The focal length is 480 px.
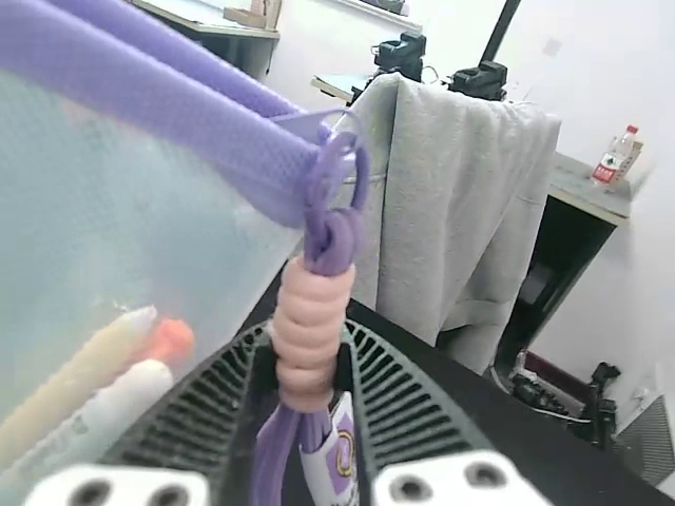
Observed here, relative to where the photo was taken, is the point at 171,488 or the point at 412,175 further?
the point at 412,175

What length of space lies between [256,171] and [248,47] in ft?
8.861

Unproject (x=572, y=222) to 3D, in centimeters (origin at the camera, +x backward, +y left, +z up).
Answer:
(-167.0, -83.6, 8.8)

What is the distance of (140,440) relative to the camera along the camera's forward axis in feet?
0.276

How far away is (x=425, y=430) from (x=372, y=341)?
0.030 meters

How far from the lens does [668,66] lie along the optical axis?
1.594 m

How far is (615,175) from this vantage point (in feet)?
5.742

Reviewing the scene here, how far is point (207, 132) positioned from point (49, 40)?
3.2 centimetres

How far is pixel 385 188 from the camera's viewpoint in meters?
0.597

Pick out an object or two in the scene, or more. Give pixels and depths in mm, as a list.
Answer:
- grey garment (454, 211): 684 mm

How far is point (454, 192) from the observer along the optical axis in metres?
0.657

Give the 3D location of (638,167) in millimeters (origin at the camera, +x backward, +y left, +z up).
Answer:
(-1691, -1081, 286)

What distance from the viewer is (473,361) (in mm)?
851

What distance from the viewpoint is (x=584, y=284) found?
1845 mm

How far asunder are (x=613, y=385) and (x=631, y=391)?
192 mm

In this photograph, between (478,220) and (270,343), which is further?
(478,220)

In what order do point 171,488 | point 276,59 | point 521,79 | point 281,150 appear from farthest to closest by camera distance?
point 276,59 > point 521,79 > point 281,150 > point 171,488

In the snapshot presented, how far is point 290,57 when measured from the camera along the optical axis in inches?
100.44
